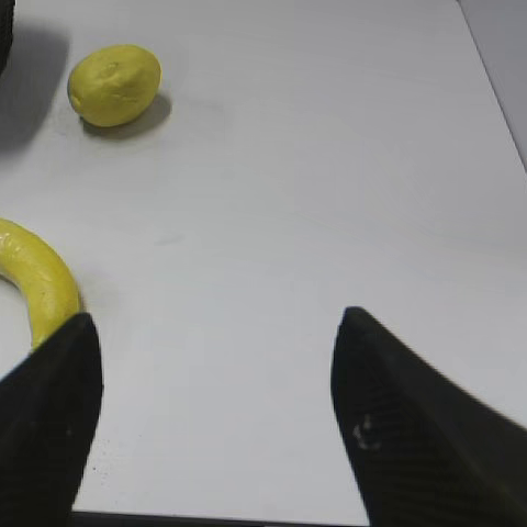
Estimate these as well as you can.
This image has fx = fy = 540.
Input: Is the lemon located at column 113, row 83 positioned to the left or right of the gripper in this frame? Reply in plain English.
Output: To center on the lemon located at column 113, row 83, the arm must translate left.
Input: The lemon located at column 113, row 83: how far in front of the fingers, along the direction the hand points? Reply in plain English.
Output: Along the gripper's pointing direction, the lemon located at column 113, row 83 lies ahead of the fingertips by 38.7 centimeters.
